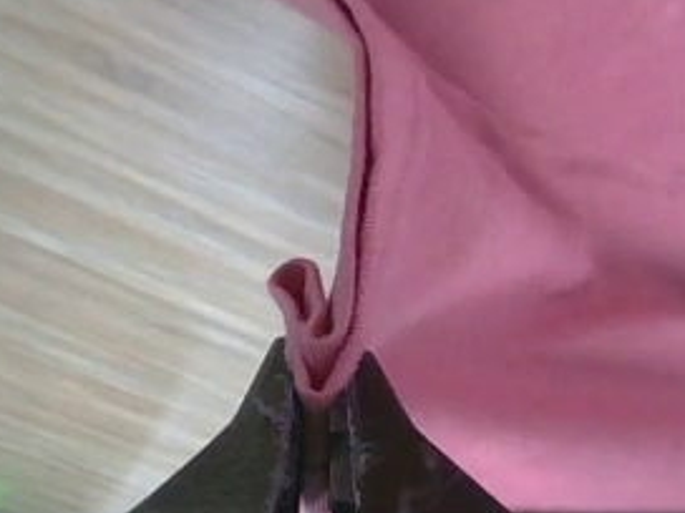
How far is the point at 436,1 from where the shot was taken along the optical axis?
8.34 inches

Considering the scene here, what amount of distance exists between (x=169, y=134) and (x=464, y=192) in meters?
0.070

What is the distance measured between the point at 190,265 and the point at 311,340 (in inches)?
4.63

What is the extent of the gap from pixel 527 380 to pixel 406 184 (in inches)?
2.72

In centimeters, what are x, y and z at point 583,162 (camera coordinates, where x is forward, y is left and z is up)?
(23.2, -5.7, 2.2)

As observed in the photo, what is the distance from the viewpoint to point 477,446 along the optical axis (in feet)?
0.839

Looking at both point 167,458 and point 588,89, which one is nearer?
point 588,89

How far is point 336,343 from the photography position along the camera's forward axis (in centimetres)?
13.7

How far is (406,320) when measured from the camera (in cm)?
23.6

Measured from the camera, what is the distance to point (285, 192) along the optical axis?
9.44 inches

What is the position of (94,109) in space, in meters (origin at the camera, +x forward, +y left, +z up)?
(0.227, 0.057, 0.034)

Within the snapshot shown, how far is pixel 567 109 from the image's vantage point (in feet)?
0.740

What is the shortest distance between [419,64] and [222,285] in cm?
7.9

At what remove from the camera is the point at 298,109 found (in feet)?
0.747

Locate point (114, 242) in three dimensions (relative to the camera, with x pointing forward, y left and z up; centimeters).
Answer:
(24.7, 5.7, 0.3)

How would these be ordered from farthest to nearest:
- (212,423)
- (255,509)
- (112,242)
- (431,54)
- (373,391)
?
(212,423) → (112,242) → (431,54) → (373,391) → (255,509)

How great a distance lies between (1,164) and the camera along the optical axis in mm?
234

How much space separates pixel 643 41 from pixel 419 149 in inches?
2.20

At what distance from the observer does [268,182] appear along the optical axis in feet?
0.782

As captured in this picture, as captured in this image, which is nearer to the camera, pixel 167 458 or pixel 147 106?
pixel 147 106

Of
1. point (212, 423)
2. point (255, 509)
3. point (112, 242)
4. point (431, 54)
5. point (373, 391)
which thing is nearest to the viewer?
point (255, 509)

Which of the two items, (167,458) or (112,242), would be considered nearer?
(112,242)

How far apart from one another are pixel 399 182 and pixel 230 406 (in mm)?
96
